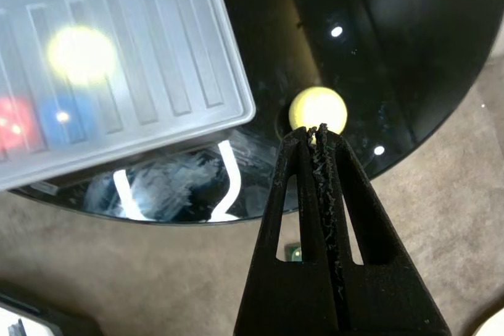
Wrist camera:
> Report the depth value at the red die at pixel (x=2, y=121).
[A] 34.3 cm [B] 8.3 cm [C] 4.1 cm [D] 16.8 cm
[A]
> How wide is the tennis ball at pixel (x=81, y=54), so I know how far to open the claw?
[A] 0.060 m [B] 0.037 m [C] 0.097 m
[A]
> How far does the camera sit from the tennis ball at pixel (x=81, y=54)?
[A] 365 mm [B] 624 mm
[A]
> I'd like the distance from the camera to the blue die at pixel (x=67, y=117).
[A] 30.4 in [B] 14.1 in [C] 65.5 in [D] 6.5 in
[B]
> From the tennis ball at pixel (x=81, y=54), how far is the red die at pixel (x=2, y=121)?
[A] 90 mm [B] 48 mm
[A]
